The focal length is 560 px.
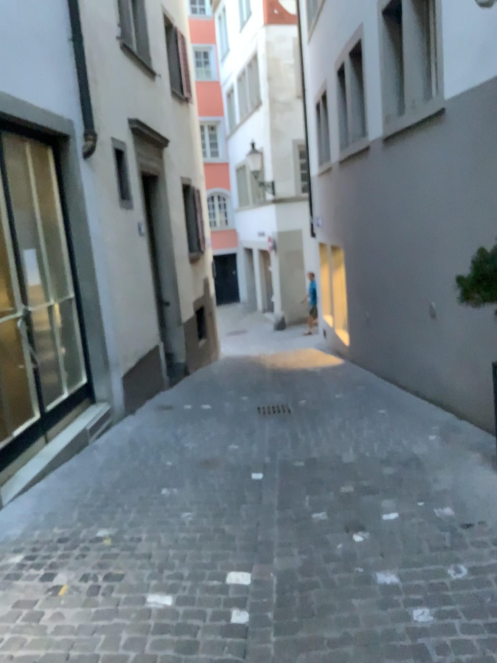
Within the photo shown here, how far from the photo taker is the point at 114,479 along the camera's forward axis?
4023 mm

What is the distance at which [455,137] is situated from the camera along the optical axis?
456 centimetres

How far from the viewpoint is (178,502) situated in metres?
3.53

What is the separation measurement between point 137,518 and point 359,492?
1.38 meters

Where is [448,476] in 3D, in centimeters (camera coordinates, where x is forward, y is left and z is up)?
(362, -130, -98)

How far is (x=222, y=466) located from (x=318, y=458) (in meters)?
0.74

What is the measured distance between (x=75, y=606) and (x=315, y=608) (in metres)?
1.03

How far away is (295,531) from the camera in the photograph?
3039mm

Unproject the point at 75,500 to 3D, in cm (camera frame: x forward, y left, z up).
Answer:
(366, 113, -115)

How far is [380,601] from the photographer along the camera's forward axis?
229 cm

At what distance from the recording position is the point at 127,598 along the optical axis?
2.44 meters

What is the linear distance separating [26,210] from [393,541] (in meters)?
3.65

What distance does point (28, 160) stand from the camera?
461cm

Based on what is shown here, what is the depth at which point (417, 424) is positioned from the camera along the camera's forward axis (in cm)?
490

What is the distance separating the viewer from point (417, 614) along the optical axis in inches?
85.6

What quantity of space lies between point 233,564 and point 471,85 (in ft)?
12.7

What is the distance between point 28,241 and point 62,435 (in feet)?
5.50

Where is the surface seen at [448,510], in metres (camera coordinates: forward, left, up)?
(3.09, -1.11, -1.03)
